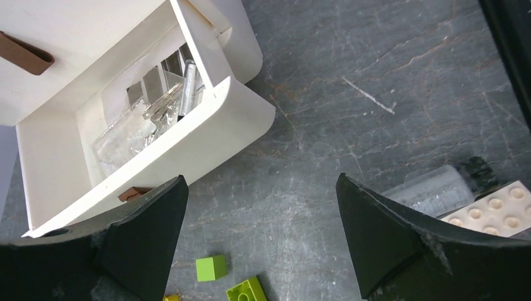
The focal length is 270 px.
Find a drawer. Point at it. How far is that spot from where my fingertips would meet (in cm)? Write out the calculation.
Where the fingertips would meet: at (261, 182), depth ≈ 15.0 cm
Drawer: at (71, 194), depth ≈ 30.2 cm
Forward = object depth − fingertip depth = 30.2 − 15.0 = 15.2 cm
Right of the fingertips ≈ -21.6 cm
Down from the fingertips ≈ 3.1 cm
Distance = √(forward² + right² + down²) = √(15.2² + (-21.6)² + 3.1²) = 26.6 cm
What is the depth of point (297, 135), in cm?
31.3
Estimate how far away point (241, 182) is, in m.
0.334
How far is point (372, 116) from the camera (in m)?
0.280
